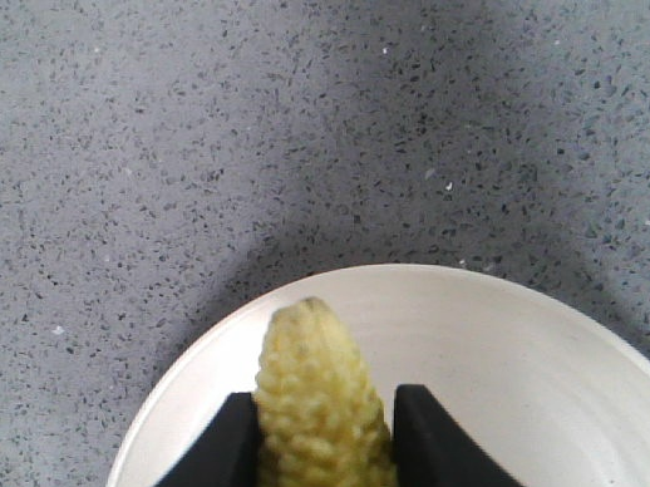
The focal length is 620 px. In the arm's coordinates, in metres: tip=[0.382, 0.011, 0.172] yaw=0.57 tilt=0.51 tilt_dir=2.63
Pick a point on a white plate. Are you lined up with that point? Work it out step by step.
White plate: at (541, 377)
Where the gripper would land: (327, 429)
Offset right in the image ≈ 0.046 m
Offset up in the image ≈ 0.005 m
Image right, in the arm's axes = (cos(yaw), sin(yaw)) = (cos(0.57), sin(0.57)) = (0.842, 0.540)
Image up, in the arm's axes = (-sin(yaw), cos(yaw)) = (-0.540, 0.842)
Move = offset right × image right + offset up × image up = 0.046 × (0.842, 0.540) + 0.005 × (-0.540, 0.842) = (0.036, 0.029) m
Target = tip + move = (0.382, 0.011) + (0.036, 0.029) = (0.418, 0.040) m
Distance to move = √(0.036² + 0.029²) = 0.046 m
Lined up (within 0.02 m)? 0.046 ≥ 0.02, so no
